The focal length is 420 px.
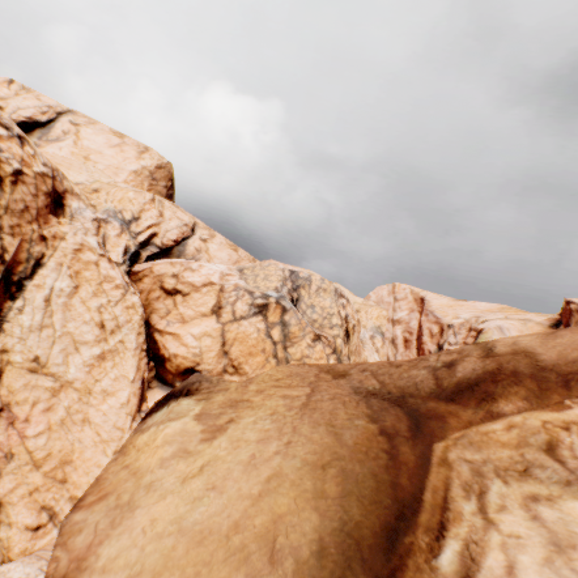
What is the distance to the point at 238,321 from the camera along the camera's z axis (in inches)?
1285

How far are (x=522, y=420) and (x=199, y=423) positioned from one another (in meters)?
3.65

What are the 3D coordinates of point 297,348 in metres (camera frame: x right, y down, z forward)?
(0.72, 4.89, 34.13)

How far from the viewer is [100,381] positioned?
26.0m

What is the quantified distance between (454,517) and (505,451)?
60.5 inches

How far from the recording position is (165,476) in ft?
11.0

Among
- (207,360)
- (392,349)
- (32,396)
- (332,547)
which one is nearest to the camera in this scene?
(332,547)

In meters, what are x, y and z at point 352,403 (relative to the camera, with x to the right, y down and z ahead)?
(0.72, 1.29, 4.70)

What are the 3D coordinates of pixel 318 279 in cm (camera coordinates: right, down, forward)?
(279, -89, 3931)

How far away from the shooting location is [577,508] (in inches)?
134

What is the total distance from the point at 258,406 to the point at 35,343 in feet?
77.7

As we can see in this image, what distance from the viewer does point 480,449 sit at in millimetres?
4307

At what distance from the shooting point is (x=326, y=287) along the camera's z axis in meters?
39.3

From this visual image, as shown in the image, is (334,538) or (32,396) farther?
(32,396)

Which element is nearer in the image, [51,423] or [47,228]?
[51,423]

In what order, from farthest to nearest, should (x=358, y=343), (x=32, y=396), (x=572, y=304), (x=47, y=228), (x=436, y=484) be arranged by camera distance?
(x=358, y=343) > (x=572, y=304) > (x=47, y=228) > (x=32, y=396) > (x=436, y=484)

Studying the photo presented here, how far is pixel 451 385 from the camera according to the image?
570cm

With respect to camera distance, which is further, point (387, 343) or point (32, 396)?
point (387, 343)

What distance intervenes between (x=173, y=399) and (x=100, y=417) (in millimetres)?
23541

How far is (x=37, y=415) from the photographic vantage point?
22.2m

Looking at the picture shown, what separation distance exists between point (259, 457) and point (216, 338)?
1122 inches

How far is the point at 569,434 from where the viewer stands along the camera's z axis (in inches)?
176

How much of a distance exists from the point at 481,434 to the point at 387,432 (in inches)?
47.2
